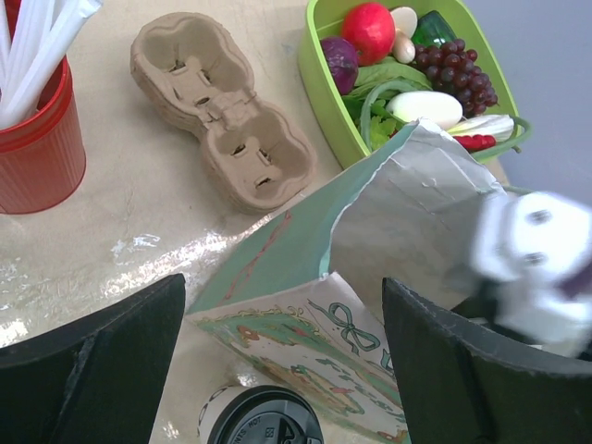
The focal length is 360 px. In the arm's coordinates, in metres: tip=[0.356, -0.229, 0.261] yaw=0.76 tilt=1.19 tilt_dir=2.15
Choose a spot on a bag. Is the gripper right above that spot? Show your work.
Bag: pixel (407, 213)
Spot straight below the gripper: (214, 306)
Offset right in the image ≈ 0.103 m
Offset up in the image ≈ 0.057 m
Image right, in the arm's axes = (cos(yaw), sin(yaw)) = (cos(0.76), sin(0.76)) = (0.725, 0.689)
Image up, in the arm's axes = (-sin(yaw), cos(yaw)) = (-0.689, 0.725)
Move = offset right * image right + offset up * image up = 0.103 * (0.725, 0.689) + 0.057 * (-0.689, 0.725) = (0.035, 0.112) m
New position = tip + move = (0.356, -0.229) + (0.035, 0.112) = (0.391, -0.117) m
Distance to move = sqrt(0.035^2 + 0.112^2) = 0.117 m
Lined up (within 0.02 m)? 0.117 >= 0.02, so no
